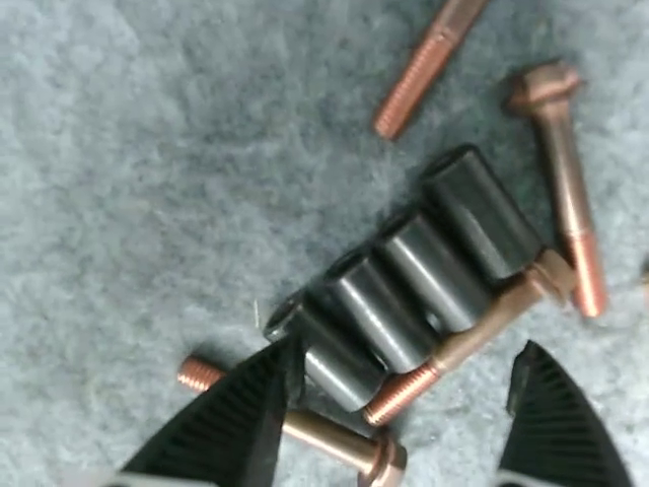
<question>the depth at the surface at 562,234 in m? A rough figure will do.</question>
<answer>0.13 metres</answer>
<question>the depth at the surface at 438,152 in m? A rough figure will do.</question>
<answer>0.12 metres</answer>
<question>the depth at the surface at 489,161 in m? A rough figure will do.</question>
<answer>0.12 metres</answer>
